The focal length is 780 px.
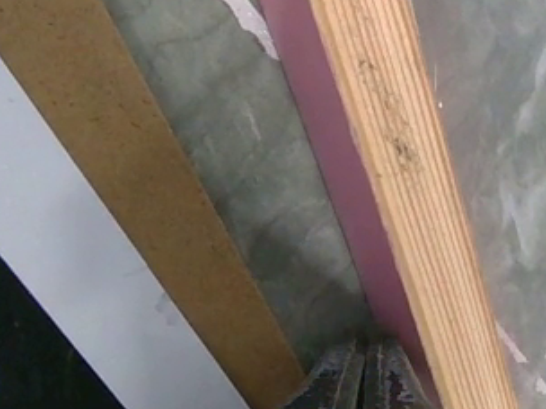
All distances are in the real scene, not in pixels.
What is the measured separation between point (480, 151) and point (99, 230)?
2.94 inches

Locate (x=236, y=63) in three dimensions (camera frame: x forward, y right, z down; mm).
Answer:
(129, -5, -23)

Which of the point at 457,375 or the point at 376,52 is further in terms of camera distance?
the point at 457,375

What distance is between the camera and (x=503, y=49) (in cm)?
14.8

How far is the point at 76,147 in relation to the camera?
0.386 feet

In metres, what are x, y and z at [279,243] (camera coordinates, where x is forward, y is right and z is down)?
(0.140, 0.002, 0.007)

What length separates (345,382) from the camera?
0.111 meters

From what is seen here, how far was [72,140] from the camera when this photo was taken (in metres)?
0.117

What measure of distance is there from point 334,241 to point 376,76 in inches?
1.28

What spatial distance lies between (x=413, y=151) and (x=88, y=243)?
0.183 ft

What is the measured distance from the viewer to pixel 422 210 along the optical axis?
0.139 meters

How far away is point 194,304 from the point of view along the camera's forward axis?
0.131 metres

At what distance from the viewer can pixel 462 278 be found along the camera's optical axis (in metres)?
0.147

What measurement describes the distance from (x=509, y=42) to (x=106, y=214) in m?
0.082

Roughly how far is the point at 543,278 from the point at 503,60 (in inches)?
2.00

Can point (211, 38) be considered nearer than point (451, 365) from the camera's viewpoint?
Yes

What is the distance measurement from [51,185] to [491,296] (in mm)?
93

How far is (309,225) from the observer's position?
0.141 metres

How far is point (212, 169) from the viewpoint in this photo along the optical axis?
0.132 meters

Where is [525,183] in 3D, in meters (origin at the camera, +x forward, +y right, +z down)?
(0.158, 0.053, -0.004)

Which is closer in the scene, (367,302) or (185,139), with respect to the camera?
(185,139)
